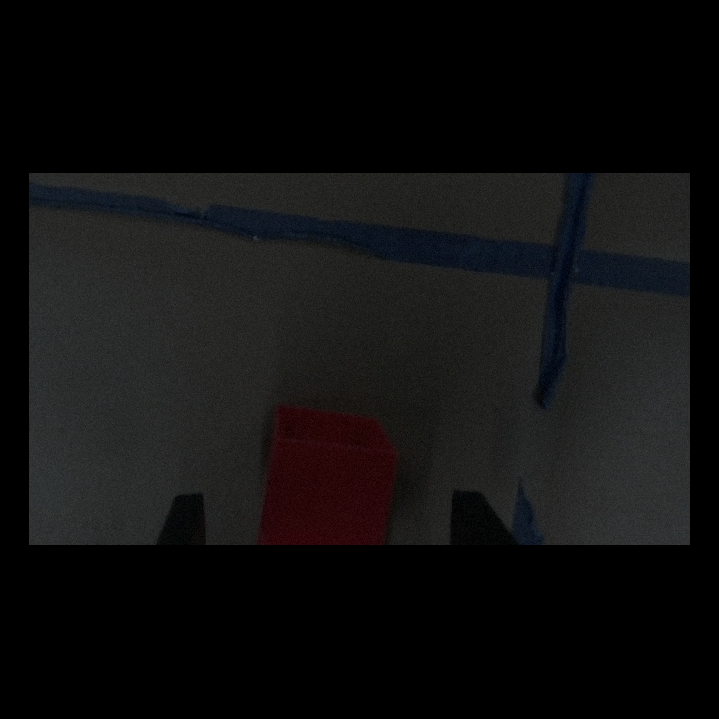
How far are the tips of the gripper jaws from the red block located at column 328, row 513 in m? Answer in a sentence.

Measured at the fingertips, my distance to the red block located at column 328, row 513 is 0.015 m.

